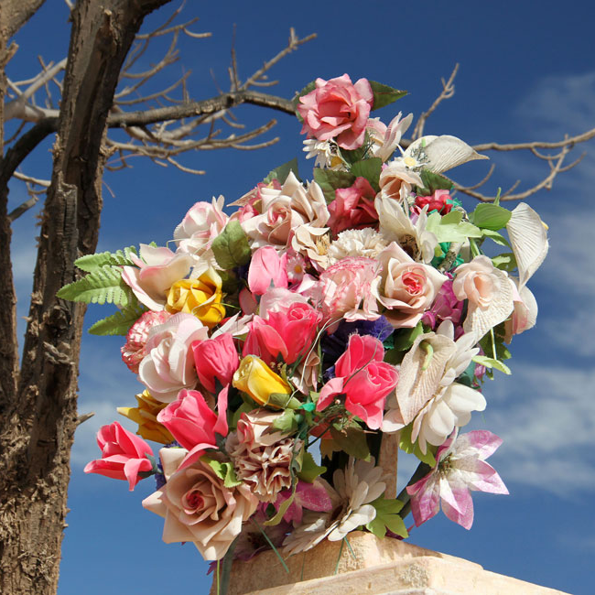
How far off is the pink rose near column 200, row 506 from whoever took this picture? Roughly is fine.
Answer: 1.2 metres
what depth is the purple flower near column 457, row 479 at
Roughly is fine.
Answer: 1.3 metres
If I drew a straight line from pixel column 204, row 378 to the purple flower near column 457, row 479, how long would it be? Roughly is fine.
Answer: 0.3 metres
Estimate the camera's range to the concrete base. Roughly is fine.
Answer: 1.2 metres
